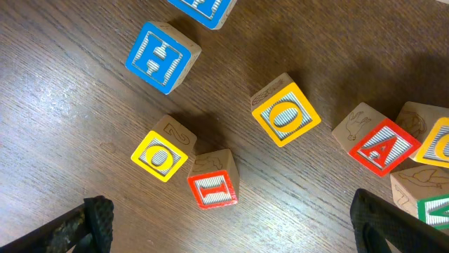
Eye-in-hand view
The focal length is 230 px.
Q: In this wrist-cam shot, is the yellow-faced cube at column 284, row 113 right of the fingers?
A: yes
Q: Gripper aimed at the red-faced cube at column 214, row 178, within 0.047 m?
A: yes
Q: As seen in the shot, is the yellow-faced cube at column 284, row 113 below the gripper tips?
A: no
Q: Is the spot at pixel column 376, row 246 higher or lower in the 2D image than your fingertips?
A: lower
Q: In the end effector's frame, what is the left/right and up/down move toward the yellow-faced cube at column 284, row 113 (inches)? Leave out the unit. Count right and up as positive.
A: 1.4, 0.8
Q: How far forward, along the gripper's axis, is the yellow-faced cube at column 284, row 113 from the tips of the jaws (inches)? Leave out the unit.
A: 2.1
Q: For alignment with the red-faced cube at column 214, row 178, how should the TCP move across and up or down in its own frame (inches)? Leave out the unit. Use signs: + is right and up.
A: -0.3, -1.1
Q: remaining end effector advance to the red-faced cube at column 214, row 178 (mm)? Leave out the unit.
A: 54
